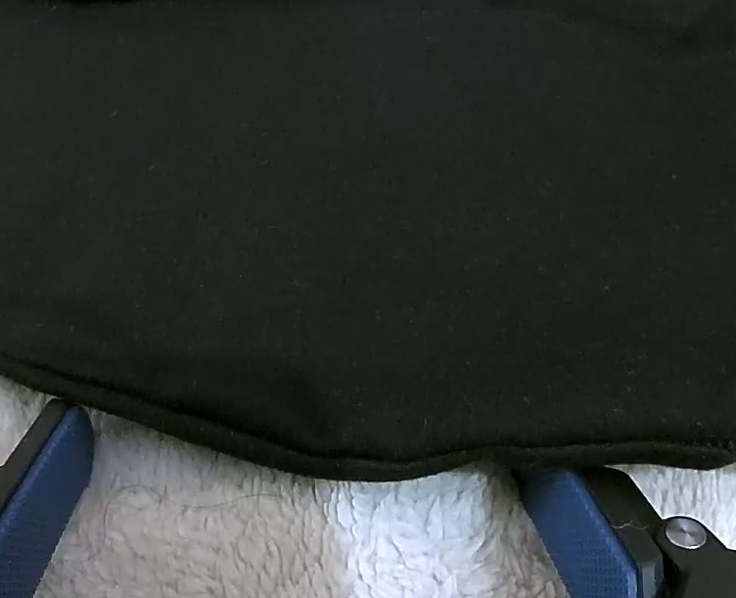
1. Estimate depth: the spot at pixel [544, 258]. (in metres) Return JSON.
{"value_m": 0.131}
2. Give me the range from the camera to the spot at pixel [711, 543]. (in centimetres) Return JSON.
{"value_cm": 7.4}
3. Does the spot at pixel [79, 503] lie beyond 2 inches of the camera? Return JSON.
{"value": true}
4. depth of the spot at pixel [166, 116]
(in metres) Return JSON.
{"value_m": 0.161}
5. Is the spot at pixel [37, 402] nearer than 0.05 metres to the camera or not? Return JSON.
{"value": false}
